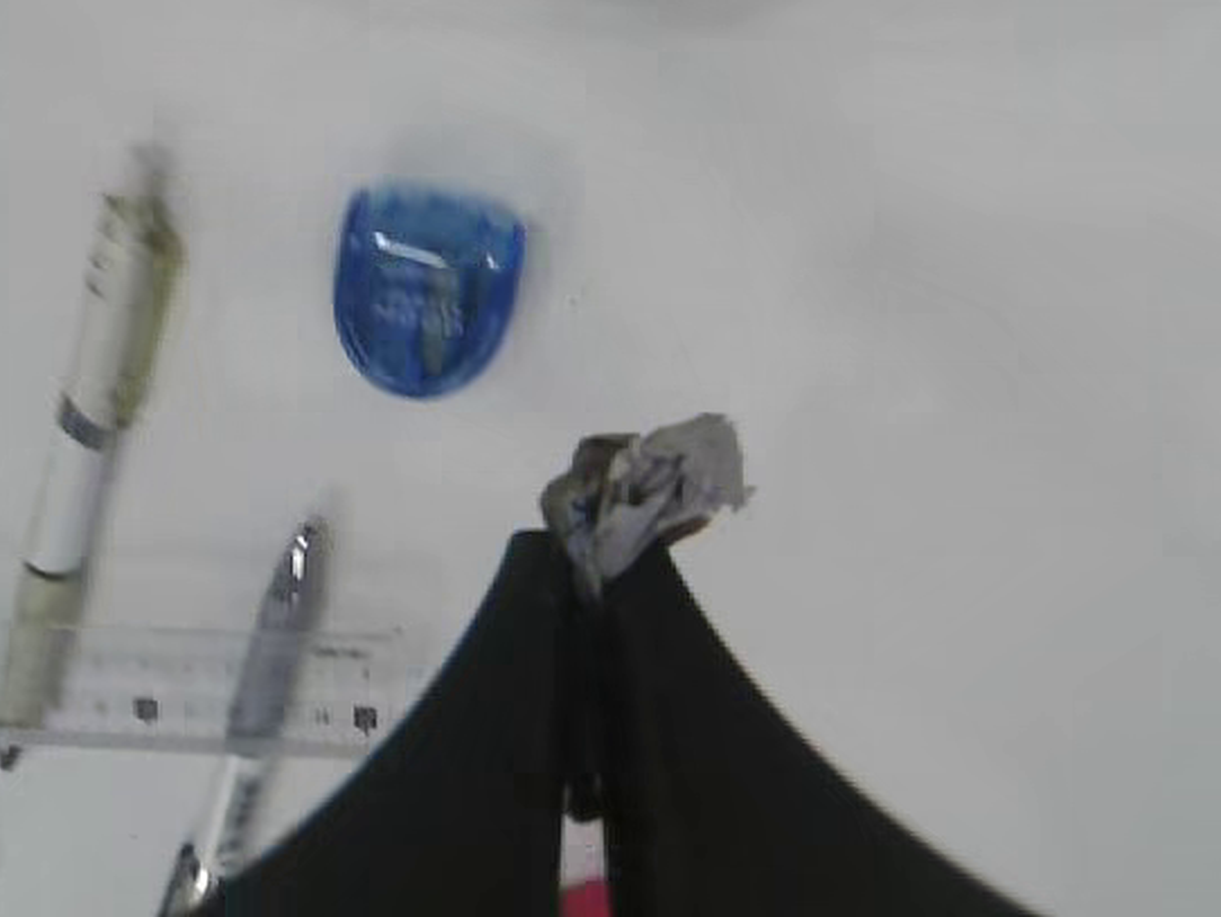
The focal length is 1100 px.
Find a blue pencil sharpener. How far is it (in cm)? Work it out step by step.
Position in the image: (429, 264)
Edge pixels: (400, 392), (443, 191)
Apparent span = √((443 - 400)² + (392 - 191)²) = 206 px
True span ≈ 4.2 cm
Distance from the camera = focal length · true span / apparent span = 1100 · 4.2 / 206 = 22.4 cm
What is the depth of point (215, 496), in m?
0.253
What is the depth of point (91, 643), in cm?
25.5
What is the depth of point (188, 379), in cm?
24.6
